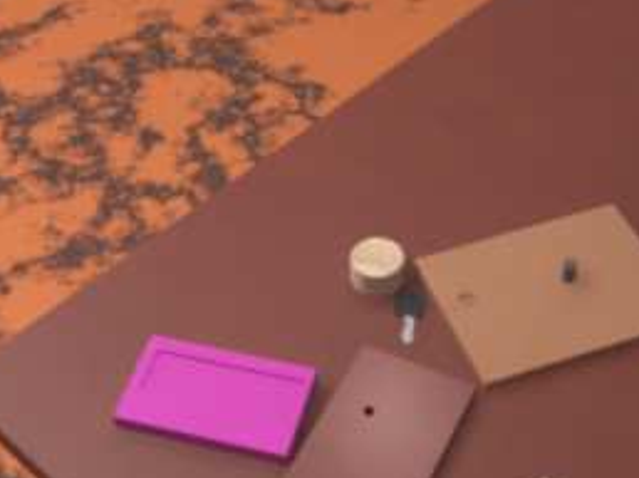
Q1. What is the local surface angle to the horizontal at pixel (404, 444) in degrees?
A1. 0

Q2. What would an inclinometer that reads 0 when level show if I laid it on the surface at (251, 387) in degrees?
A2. 1

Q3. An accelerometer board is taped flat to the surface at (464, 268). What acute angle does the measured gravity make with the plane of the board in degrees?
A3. 90

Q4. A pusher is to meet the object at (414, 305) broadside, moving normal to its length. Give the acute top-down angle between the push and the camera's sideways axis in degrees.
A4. 8

